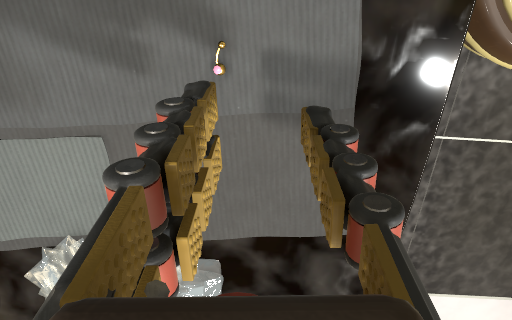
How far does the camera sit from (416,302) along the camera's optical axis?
0.080m

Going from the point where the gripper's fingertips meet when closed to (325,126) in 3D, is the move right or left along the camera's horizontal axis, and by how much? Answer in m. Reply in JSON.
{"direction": "right", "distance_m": 0.026}

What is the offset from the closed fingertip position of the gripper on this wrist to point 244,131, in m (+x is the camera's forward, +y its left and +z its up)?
(0.114, 0.010, 0.014)

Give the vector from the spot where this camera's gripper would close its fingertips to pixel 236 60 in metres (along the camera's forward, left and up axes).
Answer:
(0.090, 0.014, 0.058)

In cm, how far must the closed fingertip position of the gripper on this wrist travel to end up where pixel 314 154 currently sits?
2.9

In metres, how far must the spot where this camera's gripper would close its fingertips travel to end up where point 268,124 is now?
0.114

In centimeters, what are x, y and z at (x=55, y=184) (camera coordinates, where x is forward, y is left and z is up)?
(30.4, 15.3, -1.9)

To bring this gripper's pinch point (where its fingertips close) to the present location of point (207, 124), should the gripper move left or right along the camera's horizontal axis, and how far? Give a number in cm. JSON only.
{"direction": "left", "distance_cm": 2.1}

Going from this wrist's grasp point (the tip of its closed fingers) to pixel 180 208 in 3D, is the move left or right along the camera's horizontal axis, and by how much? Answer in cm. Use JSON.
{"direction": "left", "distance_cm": 2.4}

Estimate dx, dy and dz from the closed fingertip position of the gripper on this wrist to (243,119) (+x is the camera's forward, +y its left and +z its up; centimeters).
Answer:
(11.0, 1.0, 2.2)

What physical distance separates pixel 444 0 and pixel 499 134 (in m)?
1.038

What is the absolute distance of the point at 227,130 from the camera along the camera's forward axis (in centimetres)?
28.3

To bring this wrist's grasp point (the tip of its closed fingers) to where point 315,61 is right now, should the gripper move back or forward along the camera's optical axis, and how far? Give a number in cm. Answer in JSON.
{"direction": "forward", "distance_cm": 9.0}

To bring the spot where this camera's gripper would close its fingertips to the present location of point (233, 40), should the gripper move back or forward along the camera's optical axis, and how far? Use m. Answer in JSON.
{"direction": "forward", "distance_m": 0.084}

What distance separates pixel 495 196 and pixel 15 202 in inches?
50.57

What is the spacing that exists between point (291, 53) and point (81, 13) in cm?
13.3

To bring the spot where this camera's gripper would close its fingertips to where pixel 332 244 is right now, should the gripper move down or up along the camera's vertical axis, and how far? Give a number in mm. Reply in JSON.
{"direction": "down", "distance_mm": 32}

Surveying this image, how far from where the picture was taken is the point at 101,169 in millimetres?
297

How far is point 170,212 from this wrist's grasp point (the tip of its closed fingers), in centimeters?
5.2

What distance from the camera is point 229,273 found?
346mm
